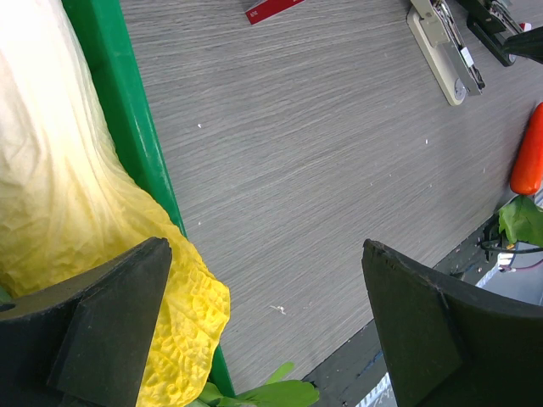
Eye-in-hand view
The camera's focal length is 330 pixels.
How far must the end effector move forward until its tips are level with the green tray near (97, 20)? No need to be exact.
3 in
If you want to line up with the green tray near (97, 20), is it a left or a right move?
Left
